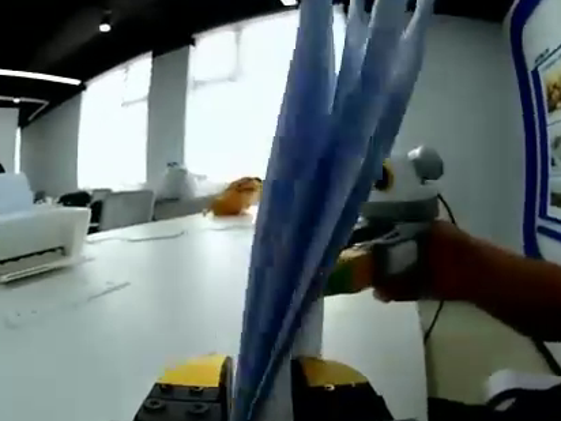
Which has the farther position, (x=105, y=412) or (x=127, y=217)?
(x=127, y=217)

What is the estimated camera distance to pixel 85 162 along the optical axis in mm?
3565

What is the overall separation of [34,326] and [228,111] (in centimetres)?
269.3

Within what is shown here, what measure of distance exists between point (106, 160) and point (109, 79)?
3.984ft

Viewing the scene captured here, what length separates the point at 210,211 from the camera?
5.760 feet

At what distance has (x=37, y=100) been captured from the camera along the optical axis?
11.472 feet

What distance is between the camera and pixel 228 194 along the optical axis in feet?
5.61

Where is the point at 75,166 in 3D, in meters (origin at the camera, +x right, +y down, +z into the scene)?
(-3.203, -0.735, 3.657)

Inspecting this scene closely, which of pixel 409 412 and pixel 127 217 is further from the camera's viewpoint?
pixel 127 217

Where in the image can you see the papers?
[332,156]

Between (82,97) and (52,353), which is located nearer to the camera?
(52,353)

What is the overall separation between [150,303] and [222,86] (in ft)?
8.88

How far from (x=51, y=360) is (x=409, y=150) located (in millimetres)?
2408

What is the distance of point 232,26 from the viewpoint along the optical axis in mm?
2580

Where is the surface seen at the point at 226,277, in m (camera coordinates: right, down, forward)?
(-0.119, 0.148, 0.620)

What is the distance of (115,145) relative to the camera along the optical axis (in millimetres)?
3289

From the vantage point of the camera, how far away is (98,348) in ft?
0.96

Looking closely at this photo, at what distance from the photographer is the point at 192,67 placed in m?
2.80
